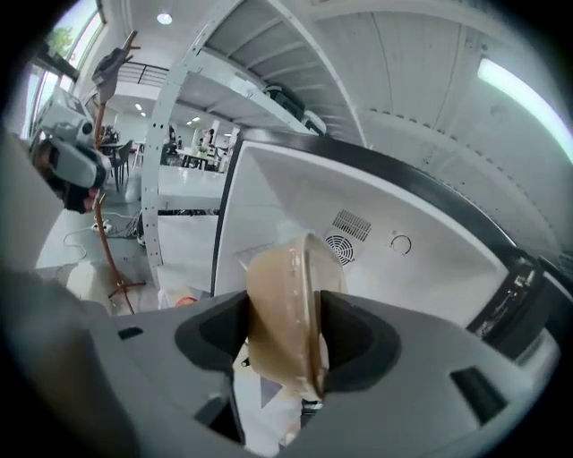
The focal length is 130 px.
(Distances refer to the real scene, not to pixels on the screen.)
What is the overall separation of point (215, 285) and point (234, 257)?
0.11 meters

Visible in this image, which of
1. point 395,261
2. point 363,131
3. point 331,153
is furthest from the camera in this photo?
point 363,131

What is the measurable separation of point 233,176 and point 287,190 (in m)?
0.15

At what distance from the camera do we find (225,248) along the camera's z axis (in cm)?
28.1

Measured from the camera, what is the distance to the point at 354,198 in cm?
29.8

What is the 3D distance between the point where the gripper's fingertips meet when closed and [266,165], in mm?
225

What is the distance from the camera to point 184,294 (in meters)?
0.36

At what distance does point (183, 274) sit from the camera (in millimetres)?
442

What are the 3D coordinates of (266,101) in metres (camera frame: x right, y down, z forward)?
(-0.072, -0.465, 0.391)

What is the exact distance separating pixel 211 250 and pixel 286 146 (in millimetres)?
700

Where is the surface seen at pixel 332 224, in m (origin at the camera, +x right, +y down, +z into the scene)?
(0.119, -0.007, 0.334)

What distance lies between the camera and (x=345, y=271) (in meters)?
0.32

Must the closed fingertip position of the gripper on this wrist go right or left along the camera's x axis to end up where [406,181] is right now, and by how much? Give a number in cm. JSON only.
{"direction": "right", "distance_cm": 11.1}

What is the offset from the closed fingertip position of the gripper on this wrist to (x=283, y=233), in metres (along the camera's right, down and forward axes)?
(-0.001, -0.034, 0.308)

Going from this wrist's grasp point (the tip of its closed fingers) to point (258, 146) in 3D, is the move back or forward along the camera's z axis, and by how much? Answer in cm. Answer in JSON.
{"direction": "forward", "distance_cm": 7.5}

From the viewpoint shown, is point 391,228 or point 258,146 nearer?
point 258,146

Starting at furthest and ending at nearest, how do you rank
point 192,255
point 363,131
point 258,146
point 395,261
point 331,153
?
point 363,131 → point 192,255 → point 395,261 → point 258,146 → point 331,153

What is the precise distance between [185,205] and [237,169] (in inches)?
12.73

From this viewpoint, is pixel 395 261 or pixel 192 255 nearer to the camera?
pixel 395 261

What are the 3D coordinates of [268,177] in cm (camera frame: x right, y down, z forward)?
(-3.7, -10.3, 27.0)

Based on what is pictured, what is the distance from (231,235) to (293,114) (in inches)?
32.69

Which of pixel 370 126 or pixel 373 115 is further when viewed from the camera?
pixel 370 126

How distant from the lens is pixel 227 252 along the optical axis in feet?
0.96

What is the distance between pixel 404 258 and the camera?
0.784ft

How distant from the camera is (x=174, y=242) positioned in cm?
61.0

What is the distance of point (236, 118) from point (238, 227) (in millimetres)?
897

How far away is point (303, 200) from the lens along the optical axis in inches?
14.56
